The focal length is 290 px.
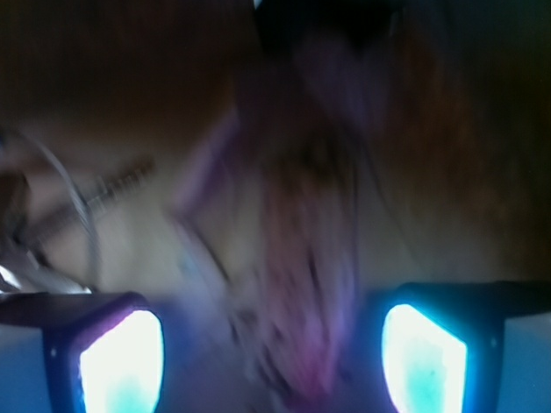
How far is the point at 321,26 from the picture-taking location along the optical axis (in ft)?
0.266

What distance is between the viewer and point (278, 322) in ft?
0.246

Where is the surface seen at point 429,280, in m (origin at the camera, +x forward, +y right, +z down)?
(0.078, 0.042, 0.020)

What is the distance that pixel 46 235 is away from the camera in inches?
2.79

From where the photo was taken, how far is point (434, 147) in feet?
0.266

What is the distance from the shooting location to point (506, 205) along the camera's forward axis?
81 mm

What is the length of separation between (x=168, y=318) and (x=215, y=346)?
14 millimetres

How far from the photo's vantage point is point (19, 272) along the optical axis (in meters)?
0.068

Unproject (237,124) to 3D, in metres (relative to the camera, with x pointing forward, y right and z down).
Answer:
(0.080, -0.010, -0.023)

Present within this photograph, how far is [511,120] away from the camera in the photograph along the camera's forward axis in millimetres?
84

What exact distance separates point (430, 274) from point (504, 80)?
6.4 centimetres

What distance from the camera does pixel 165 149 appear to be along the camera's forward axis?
77mm

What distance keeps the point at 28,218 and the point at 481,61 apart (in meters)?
0.138
